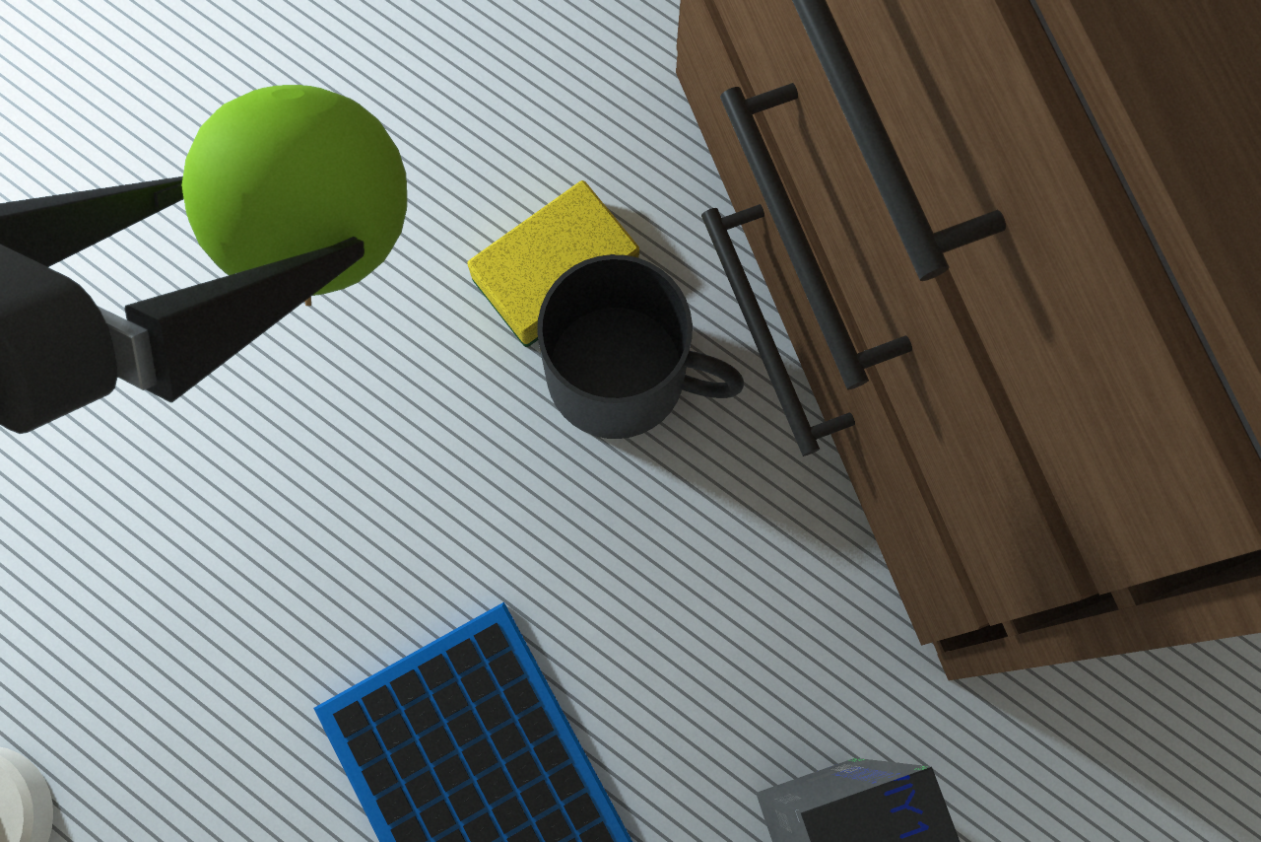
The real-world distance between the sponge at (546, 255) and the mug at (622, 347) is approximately 77mm.
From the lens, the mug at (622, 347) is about 850mm away.
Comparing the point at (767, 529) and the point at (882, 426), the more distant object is the point at (767, 529).
